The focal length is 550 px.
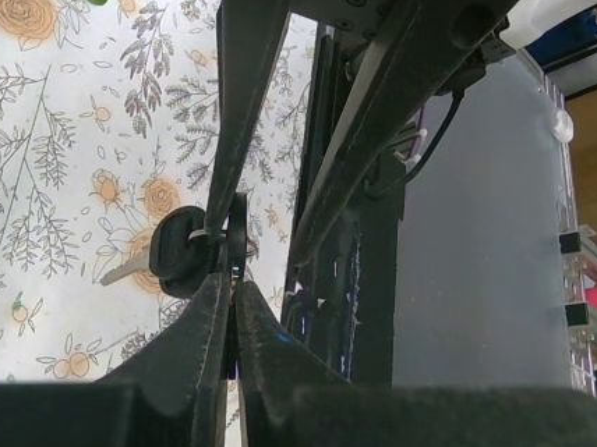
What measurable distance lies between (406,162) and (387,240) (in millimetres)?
100

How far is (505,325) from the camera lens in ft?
2.128

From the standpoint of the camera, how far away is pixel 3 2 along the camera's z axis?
0.978 feet

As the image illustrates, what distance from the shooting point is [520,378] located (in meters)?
0.646

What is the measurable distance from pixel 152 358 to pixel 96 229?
241 millimetres

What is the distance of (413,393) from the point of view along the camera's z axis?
0.114 ft

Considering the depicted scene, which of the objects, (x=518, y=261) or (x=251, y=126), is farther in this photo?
(x=518, y=261)

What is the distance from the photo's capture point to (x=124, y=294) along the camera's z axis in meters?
0.311

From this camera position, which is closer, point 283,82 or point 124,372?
point 124,372

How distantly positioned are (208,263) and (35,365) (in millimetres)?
155

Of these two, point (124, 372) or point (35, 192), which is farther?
point (35, 192)

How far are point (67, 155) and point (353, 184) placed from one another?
0.218m

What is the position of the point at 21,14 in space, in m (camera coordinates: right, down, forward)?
(-0.163, -0.123, 0.304)

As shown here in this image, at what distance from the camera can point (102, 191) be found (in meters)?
0.317

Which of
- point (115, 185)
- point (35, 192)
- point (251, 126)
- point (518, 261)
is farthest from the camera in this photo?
point (518, 261)

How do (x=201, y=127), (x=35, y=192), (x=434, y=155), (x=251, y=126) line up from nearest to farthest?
1. (x=251, y=126)
2. (x=35, y=192)
3. (x=201, y=127)
4. (x=434, y=155)

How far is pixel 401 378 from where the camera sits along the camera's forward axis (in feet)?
1.590

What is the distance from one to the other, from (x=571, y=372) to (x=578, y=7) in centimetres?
50.7

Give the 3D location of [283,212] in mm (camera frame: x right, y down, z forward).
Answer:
(-12, -9, 425)

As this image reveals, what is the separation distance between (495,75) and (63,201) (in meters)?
0.685

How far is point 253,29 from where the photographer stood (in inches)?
5.03

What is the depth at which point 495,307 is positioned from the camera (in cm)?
64.2

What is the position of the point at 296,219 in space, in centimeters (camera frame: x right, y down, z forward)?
(-0.2, -0.3, 43.2)
